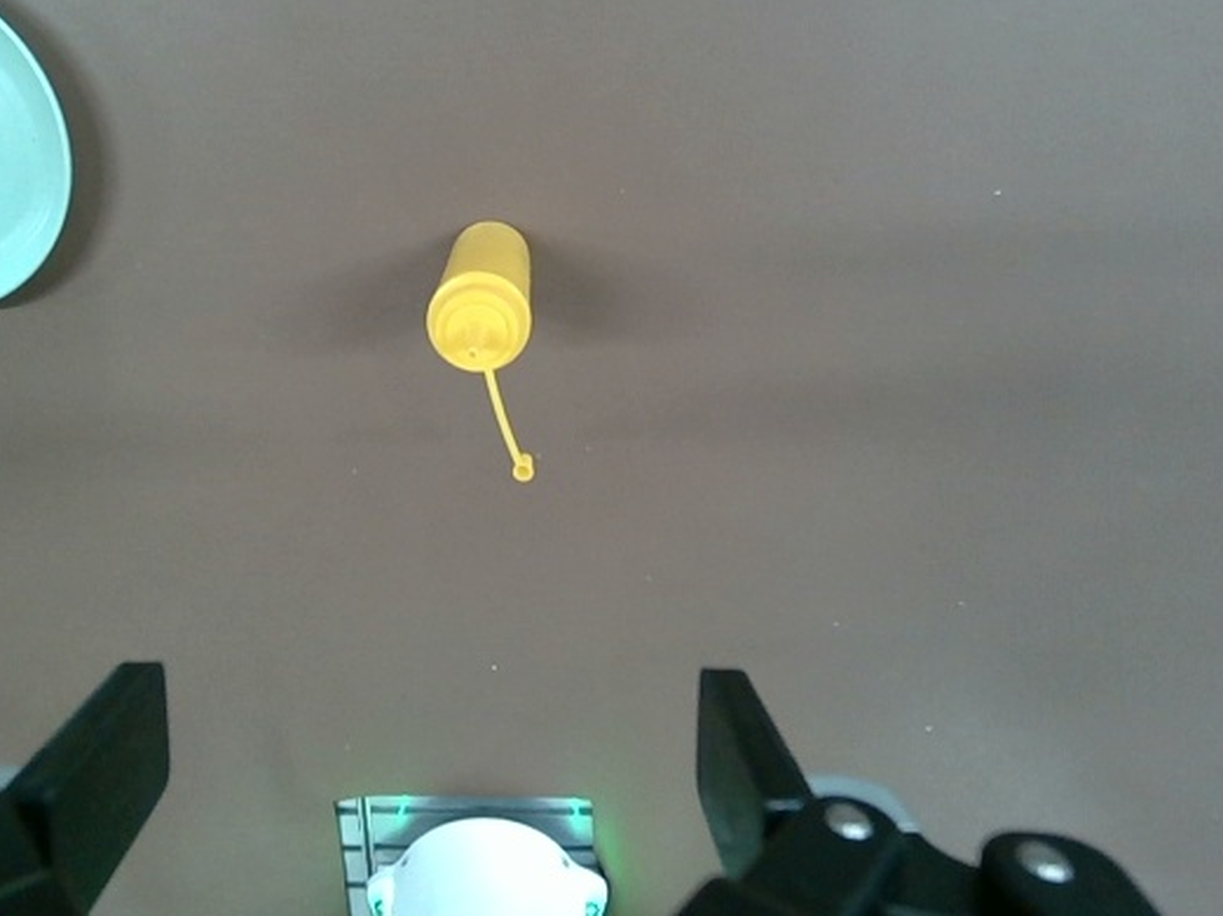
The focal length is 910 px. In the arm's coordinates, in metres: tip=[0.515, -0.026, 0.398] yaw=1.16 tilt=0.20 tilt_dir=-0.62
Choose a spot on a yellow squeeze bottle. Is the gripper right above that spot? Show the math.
Yellow squeeze bottle: pixel (481, 305)
Going straight down, the gripper lands at: (492, 316)
Error right in the picture ≈ -0.005 m
Error up in the picture ≈ 0.004 m
Picture right, in the arm's axes = (cos(yaw), sin(yaw)) = (cos(1.16), sin(1.16)) = (0.399, 0.917)
Picture up, in the arm's axes = (-sin(yaw), cos(yaw)) = (-0.917, 0.399)
Move = error right × picture right + error up × picture up = -0.005 × (0.399, 0.917) + 0.004 × (-0.917, 0.399) = (-0.006, -0.003) m
Goal = tip + move = (0.515, -0.026) + (-0.006, -0.003) = (0.509, -0.029) m
Distance to move = √((-0.006)² + (-0.003)²) = 0.007 m
Lined up (within 0.02 m)? 0.007 < 0.02, so yes
